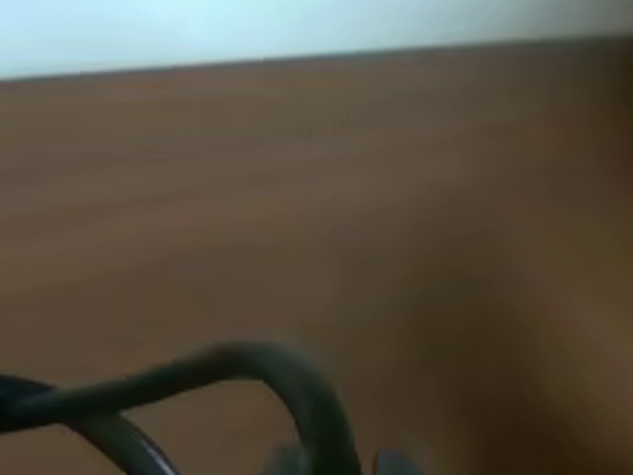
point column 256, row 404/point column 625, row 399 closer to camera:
point column 256, row 404
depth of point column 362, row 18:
73.2 cm
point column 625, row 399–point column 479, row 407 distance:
13.2 cm
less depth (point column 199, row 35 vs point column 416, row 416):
point column 416, row 416
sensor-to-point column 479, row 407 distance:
56.7 cm
